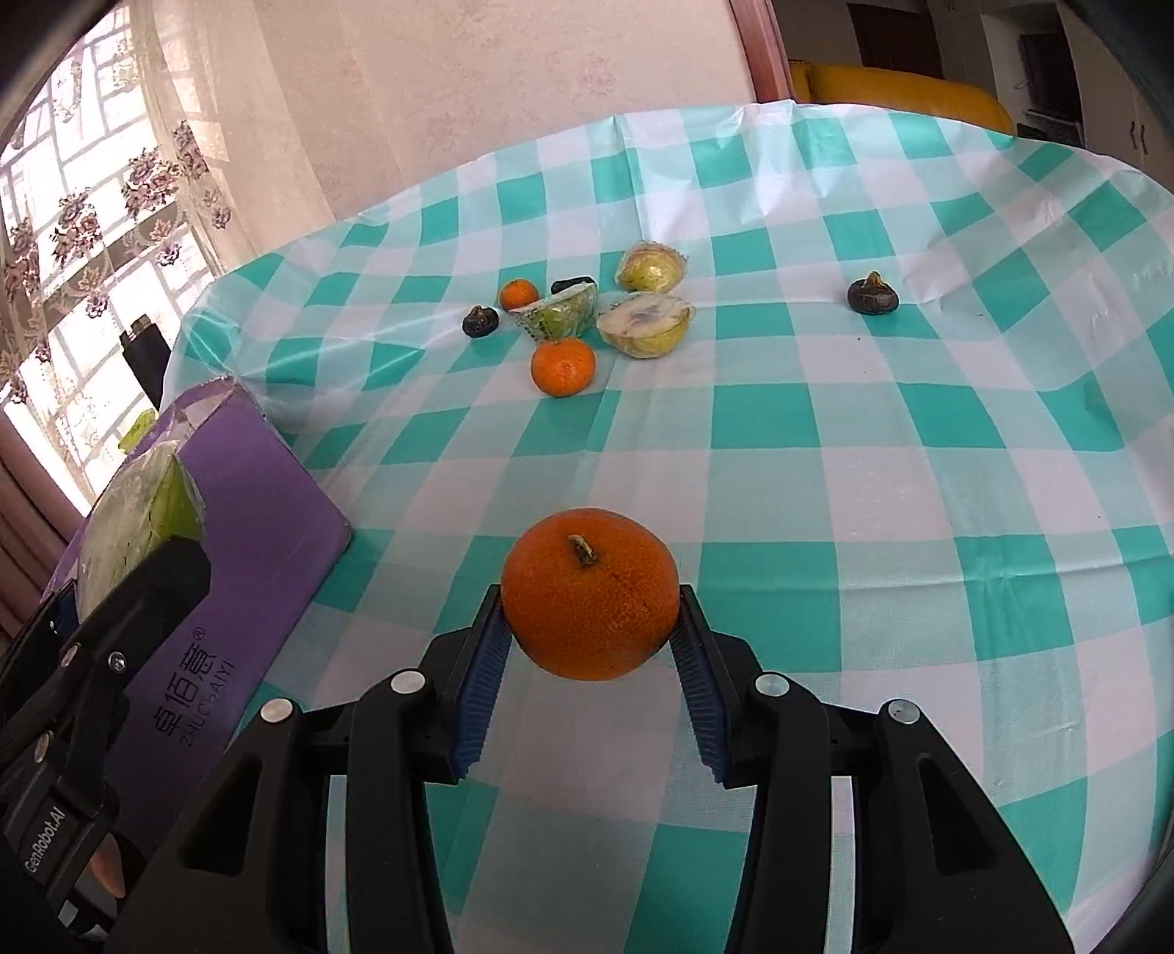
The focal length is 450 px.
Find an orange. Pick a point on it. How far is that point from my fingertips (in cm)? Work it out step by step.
Where the fingertips would meet: pixel (593, 612), depth: about 12.9 cm
Orange: pixel (588, 584), depth: about 9.8 cm
Ahead = object depth - fingertip depth = 9.8 - 12.9 = -3.1 cm
Right of the fingertips: about -0.1 cm
Down from the fingertips: about -1.5 cm
Distance = sqrt(ahead^2 + right^2 + down^2) = sqrt((-3.1)^2 + (-0.1)^2 + (-1.5)^2) = 3.4 cm
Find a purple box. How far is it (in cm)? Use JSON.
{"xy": [275, 534], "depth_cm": 20.4}
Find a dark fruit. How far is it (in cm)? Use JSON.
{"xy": [870, 296], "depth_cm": 26.5}
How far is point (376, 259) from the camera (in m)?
0.462
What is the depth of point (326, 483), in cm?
31.5
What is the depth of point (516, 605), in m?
0.103
